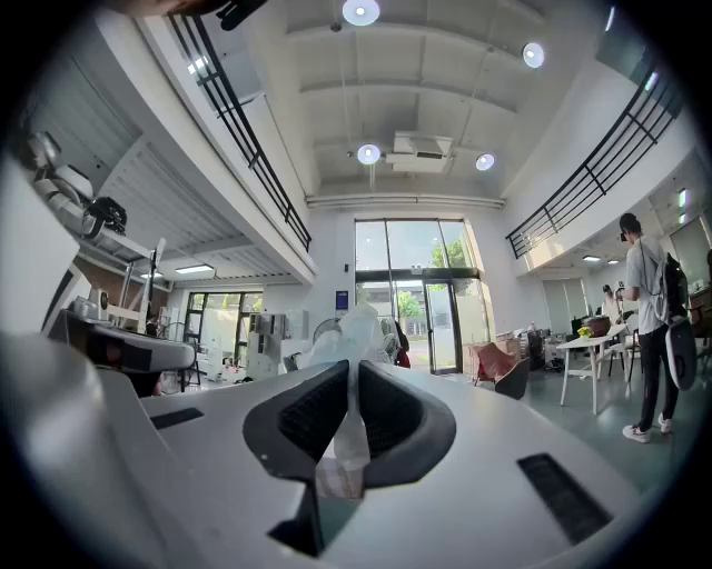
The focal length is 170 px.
What's the camera's distance to the blue sign at (340, 299)?
A. 17.42 metres
B. 2.07 metres
C. 8.56 metres
D. 4.21 metres
D

Length of the straight line joining the blue sign at (340, 299) and point (328, 129)?
A. 20.26 metres
B. 9.61 metres
C. 42.75 metres
D. 4.55 metres
D

How far does the camera sit from point (328, 129)?
A. 3.54 metres
B. 6.69 metres
A

Tell me the distance from the viewpoint to point (512, 261).
A. 4.13 metres
B. 7.52 metres
A

Camera-to-point (265, 275) range?
A. 8.96 metres
B. 4.40 metres
C. 2.16 metres
B

